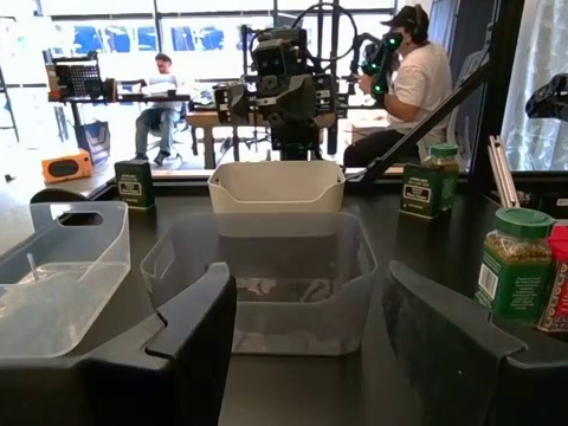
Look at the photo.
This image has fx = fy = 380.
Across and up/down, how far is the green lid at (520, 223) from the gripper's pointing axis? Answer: 21.7 centimeters to the right, 6.8 centimeters down
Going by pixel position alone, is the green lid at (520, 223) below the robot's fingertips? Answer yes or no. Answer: No
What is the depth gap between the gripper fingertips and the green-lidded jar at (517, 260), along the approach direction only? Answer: Roughly 22.1 centimeters
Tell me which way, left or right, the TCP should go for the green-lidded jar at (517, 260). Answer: Right
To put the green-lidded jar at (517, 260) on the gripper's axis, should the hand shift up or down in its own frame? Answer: Down
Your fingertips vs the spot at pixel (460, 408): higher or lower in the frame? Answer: Higher
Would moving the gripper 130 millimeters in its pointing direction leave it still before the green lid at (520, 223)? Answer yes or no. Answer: Yes
